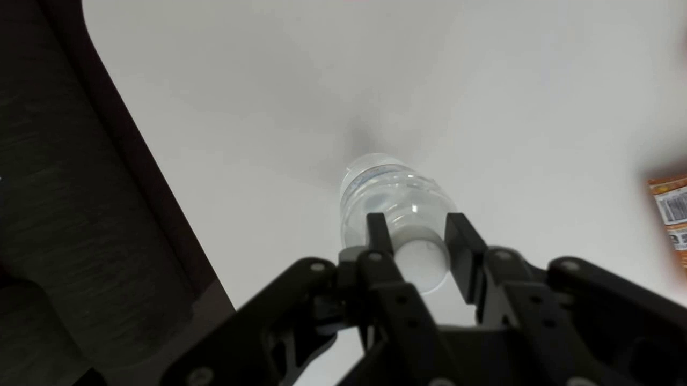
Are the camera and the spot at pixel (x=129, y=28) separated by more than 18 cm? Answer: Yes.
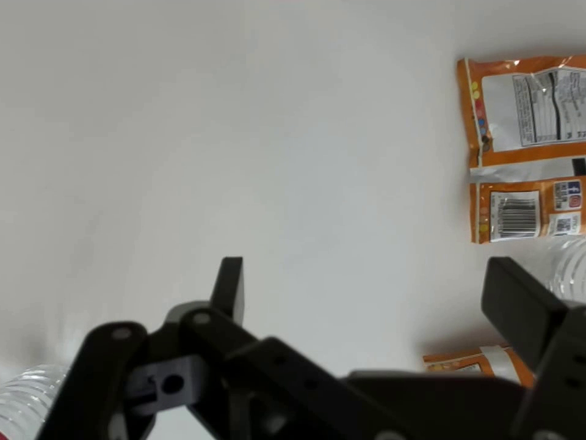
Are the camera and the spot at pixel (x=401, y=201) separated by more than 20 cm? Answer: Yes.
